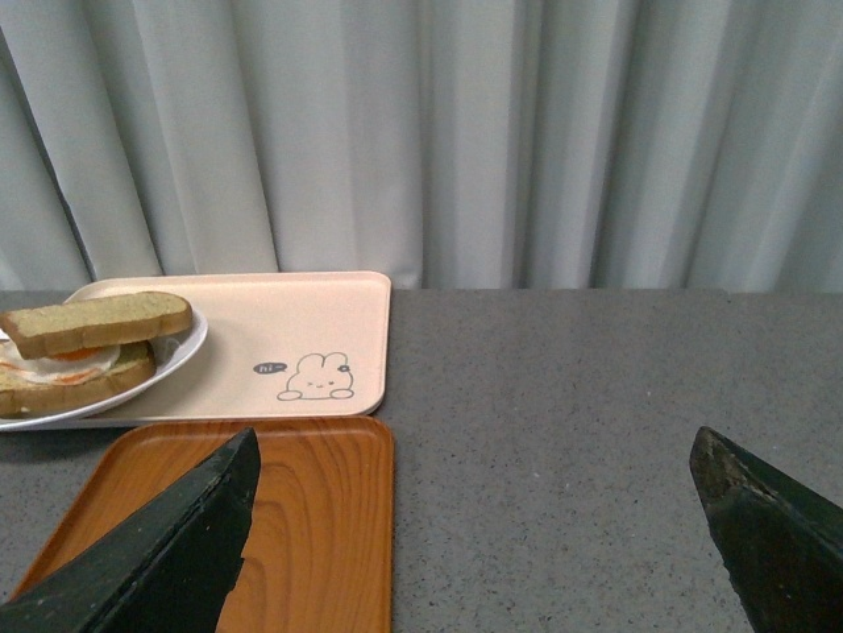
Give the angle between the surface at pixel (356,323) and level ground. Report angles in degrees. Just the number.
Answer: 1
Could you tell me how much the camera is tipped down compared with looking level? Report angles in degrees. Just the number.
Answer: 31
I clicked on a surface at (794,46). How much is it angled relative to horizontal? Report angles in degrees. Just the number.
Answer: 85
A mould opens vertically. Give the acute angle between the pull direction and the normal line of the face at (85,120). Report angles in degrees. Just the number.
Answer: 85
